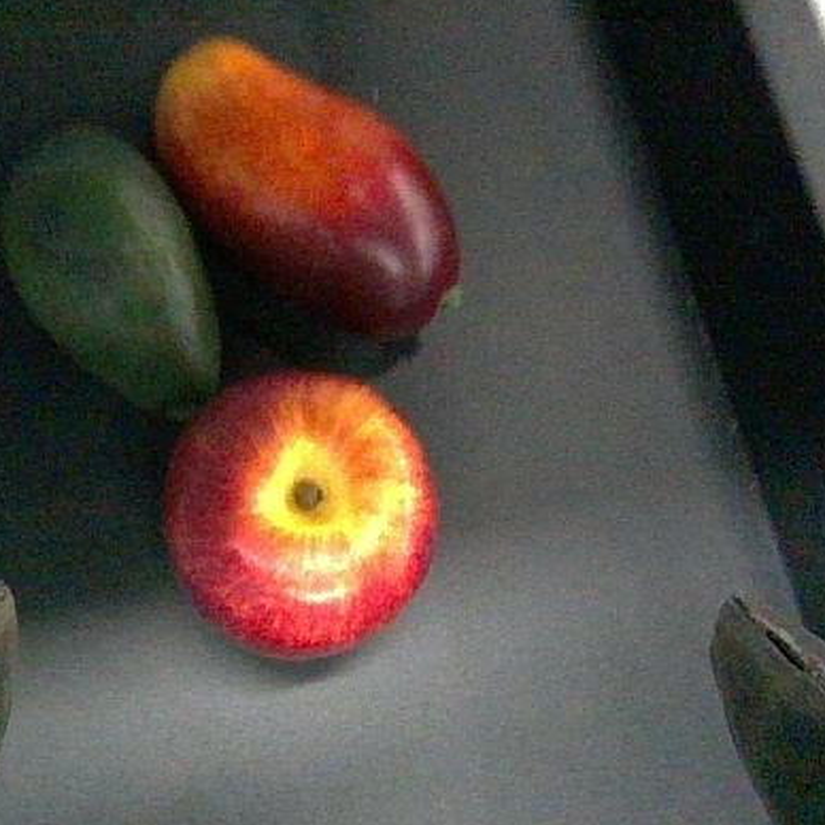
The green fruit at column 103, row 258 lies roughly 7 in from the fingertips.
